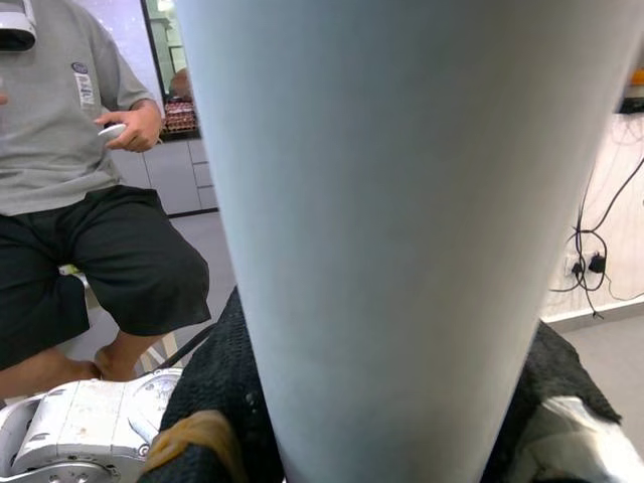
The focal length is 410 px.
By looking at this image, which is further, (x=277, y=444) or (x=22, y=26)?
(x=22, y=26)

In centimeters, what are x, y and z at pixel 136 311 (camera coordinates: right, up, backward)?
(-40.3, -16.0, -86.3)

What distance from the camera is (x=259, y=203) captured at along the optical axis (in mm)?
51

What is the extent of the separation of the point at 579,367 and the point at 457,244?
0.042 meters

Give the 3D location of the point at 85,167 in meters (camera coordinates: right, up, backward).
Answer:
(-0.536, 0.153, -0.902)

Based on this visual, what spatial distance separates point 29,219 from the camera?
2.765 ft

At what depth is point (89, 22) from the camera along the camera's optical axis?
921 mm

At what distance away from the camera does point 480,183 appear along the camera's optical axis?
44mm

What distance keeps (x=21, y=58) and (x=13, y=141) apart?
0.170 m

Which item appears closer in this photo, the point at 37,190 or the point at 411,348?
the point at 411,348

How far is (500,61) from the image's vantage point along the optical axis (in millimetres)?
39

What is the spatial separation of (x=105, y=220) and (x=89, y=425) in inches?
29.89

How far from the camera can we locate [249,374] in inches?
2.49

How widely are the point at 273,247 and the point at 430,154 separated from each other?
2.3cm

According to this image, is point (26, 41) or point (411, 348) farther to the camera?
point (26, 41)

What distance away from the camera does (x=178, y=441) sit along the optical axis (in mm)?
60

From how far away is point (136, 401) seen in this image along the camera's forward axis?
9.84 inches

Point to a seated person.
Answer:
(82, 200)
